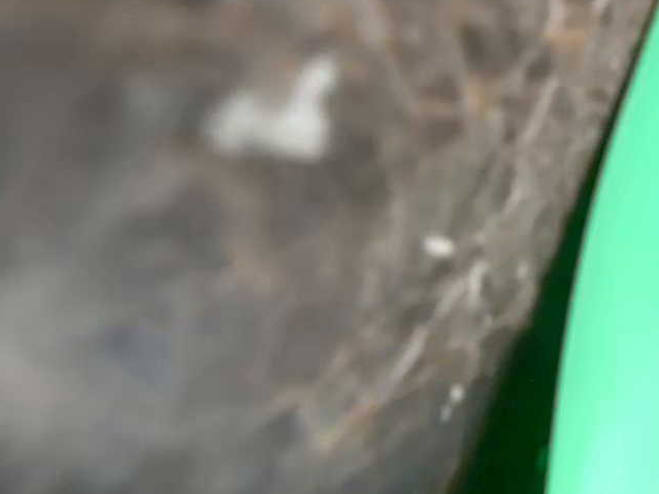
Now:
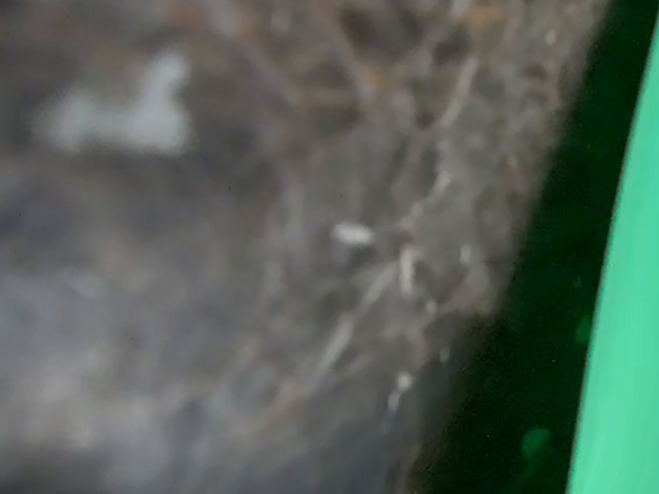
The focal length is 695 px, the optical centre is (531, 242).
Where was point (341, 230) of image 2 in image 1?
[430, 242]
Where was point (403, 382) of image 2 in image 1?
[455, 394]
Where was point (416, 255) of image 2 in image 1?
[484, 268]
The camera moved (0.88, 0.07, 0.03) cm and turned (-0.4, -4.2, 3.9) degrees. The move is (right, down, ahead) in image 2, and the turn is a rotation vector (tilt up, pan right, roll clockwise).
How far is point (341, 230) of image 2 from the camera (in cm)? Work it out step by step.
Match in image 1: (430, 242)
Lens distortion: small
Without the rotation = (430, 242) rotated by (0.4, 4.2, -3.9) degrees = (482, 242)
Disparity in x = 482 - 341 = 141 px
Pixels from centre = 482 - 531 = -49 px
Depth = (focal length · move right - pixels from centre · move ahead) / disparity = (695 · 0.88 - (-49) · 0.03) / 141 = (611.6 - (-1.47)) / 141 = 613.07 / 141 = 4.3 cm
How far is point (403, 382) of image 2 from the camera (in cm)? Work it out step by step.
Match in image 1: (455, 394)
Lens distortion: small, but non-square pixels can throw off triangulation
Depth by eye ≈ 5.5 cm
